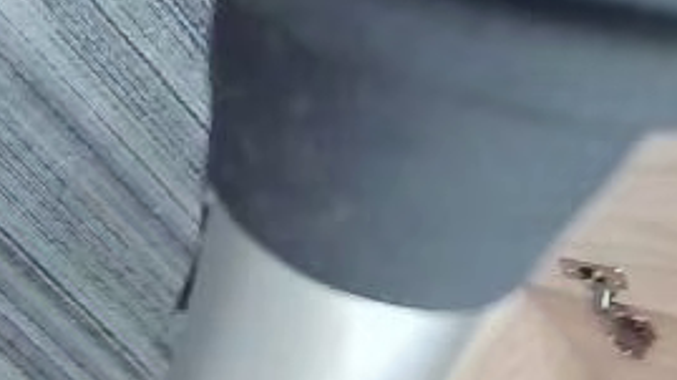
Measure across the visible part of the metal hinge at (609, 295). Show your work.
Actual span ≈ 9.4 cm
Edge pixels: (586, 262), (648, 350)
Span in the image = √((648 - 586)² + (350 - 262)²) = 108 px
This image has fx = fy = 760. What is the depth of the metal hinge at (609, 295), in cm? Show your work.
Depth = focal length · actual span / span in the image = 760 · 9.4 / 108 = 66.1 cm
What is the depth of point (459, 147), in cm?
5.3
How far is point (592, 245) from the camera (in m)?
0.612
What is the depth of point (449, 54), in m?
0.048
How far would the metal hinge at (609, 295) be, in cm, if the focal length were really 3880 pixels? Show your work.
Depth = focal length · actual span / span in the image = 3880 · 9.4 / 108 = 337.7 cm
